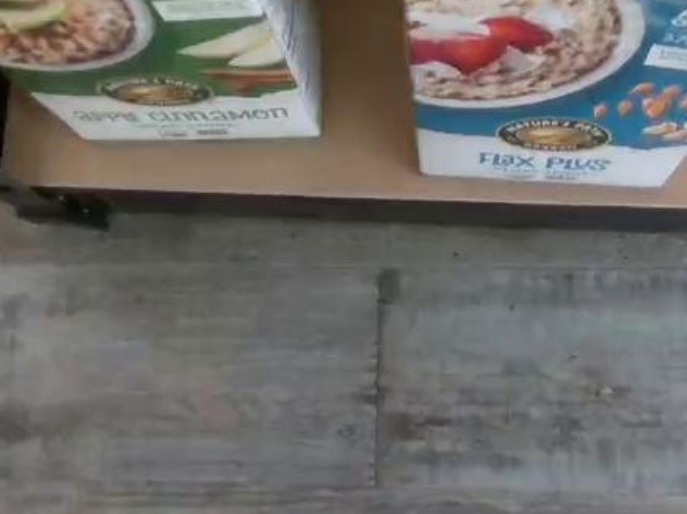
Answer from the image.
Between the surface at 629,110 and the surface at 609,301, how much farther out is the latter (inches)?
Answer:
6.9
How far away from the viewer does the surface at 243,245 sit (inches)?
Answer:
23.3
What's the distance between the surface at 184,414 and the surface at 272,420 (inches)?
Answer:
2.1
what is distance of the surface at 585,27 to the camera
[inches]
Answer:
12.7
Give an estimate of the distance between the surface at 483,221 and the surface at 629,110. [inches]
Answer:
7.0
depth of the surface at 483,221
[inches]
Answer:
21.6
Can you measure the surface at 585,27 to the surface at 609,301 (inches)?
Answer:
10.5
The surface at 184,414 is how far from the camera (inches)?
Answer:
22.8
